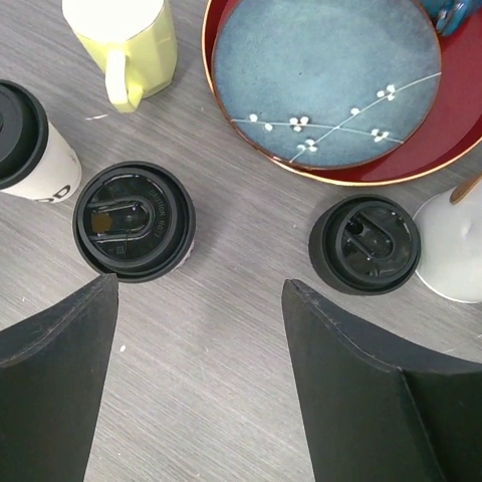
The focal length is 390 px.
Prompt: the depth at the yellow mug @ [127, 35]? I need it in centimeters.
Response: About 30.0 cm.

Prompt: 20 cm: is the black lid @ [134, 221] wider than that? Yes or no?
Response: No.

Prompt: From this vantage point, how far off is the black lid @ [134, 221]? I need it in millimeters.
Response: About 271 mm.

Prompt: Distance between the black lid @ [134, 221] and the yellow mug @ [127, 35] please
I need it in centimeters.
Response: About 14.8 cm.

